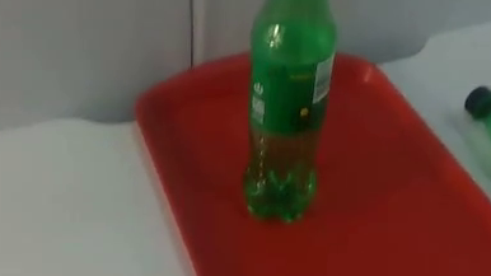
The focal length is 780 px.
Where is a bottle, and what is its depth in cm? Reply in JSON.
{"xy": [294, 29], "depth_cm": 52.3}
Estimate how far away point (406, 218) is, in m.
0.645
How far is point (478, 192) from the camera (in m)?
0.657
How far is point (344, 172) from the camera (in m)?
0.685
